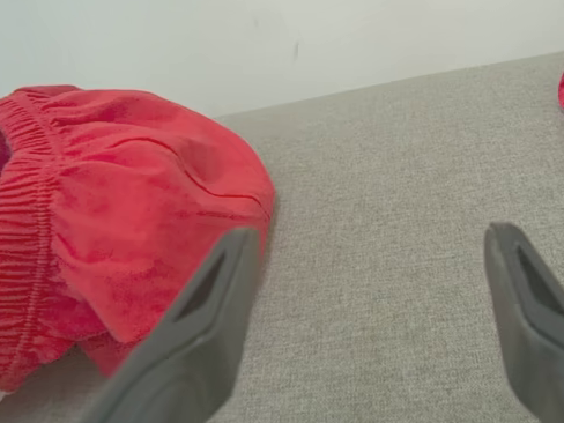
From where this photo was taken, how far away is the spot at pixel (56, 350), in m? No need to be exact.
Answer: Around 0.22m
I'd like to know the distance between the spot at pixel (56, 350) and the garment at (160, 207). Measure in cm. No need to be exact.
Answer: Around 6cm
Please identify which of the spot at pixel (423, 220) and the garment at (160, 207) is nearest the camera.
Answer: The garment at (160, 207)
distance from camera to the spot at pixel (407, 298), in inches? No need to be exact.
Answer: Around 9in
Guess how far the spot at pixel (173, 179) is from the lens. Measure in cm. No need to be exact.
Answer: Around 23cm
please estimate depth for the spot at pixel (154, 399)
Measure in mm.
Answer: Around 76mm
